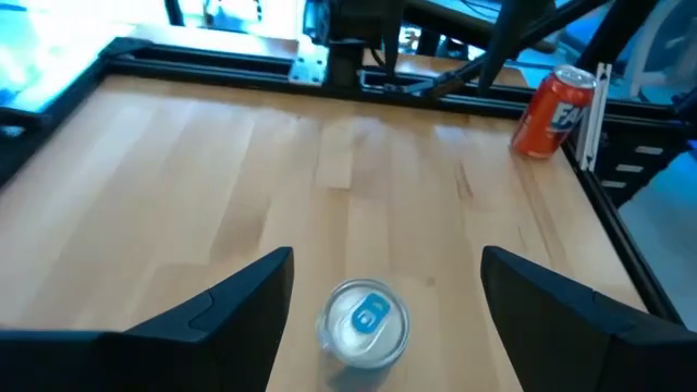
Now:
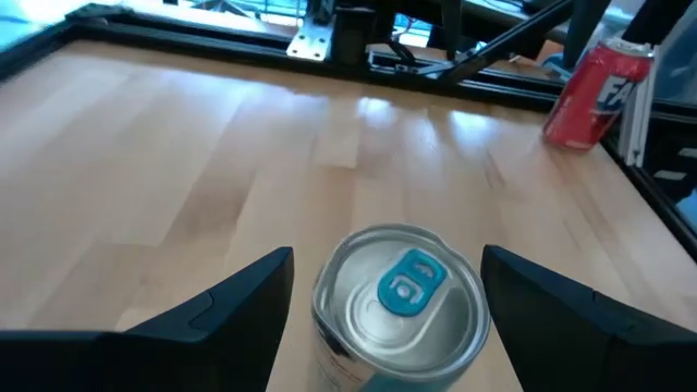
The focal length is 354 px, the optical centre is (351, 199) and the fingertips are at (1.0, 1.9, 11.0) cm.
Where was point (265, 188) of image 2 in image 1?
[279, 212]
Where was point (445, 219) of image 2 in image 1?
[422, 231]
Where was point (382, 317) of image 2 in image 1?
[354, 334]
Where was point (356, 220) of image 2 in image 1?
[350, 235]
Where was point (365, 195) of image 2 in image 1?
[357, 213]
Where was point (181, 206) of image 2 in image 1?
[216, 231]
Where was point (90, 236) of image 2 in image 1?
[154, 259]
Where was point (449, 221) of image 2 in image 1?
[424, 233]
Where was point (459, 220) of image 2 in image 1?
[432, 231]
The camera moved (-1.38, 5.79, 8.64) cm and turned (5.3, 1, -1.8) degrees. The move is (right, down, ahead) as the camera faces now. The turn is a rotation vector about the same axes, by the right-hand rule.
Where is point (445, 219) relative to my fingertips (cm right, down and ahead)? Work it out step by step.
Match in image 1: (422, 231)
Lens distortion: small
Without the rotation = (422, 231) rotated by (-5.3, -1, 1.8) degrees = (415, 266)
Disparity in y = 266 - 219 = 47 px
Pixels from centre = 266 - 199 = 67 px
Depth = (focal length · move down - pixels from centre · move ahead) / disparity = (354 · 5.79 - 67 · 8.64) / 47 = (2049.66 - 578.88) / 47 = 1470.78 / 47 = 31.3 cm
Right of the camera = (x - centre x) · depth / focal length = (445 - 351) · 31.3 / 354 = 8.3 cm
Down from the camera = (y - centre y) · depth / focal length = (219 - 199) · 31.3 / 354 = 1.8 cm
From the fingertips = (right, down, depth) - fingertips = (8.3, 1.8, 31.3) - (1.0, 1.9, 11.0) = (7.3, -0.1, 20.3) cm
Between the fingers? no
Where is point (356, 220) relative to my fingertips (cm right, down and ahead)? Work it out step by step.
Match in image 1: (350, 235)
Lens distortion: small
Without the rotation = (350, 235) rotated by (-5.3, -1, 1.8) degrees = (342, 268)
Disparity in y = 268 - 220 = 48 px
Pixels from centre = 268 - 199 = 69 px
Depth = (focal length · move down - pixels from centre · move ahead) / disparity = (354 · 5.79 - 69 · 8.64) / 48 = (2049.66 - 596.16) / 48 = 1453.5 / 48 = 30.3 cm
Right of the camera = (x - centre x) · depth / focal length = (356 - 351) · 30.3 / 354 = 0.4 cm
Down from the camera = (y - centre y) · depth / focal length = (220 - 199) · 30.3 / 354 = 1.8 cm
From the fingertips = (right, down, depth) - fingertips = (0.4, 1.8, 30.3) - (1.0, 1.9, 11.0) = (-0.6, -0.1, 19.3) cm
Between the fingers? no
